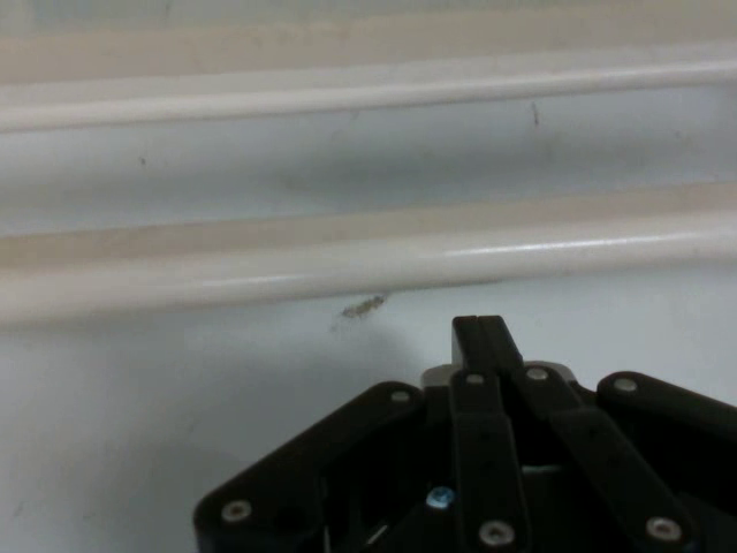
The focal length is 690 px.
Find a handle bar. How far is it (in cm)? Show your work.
Location: (369, 269)
Edge pixels: (365, 214), (371, 290)
Size in pixels = √((371 − 365)² + (290 − 214)²) = 76 px
Physical size ≈ 1.6 cm
Distance = focal length × physical size ÷ size in pixels = 690 × 1.6 ÷ 76 = 14.5 cm
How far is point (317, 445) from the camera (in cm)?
12.4
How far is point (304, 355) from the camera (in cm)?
26.0
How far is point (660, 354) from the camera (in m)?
0.262
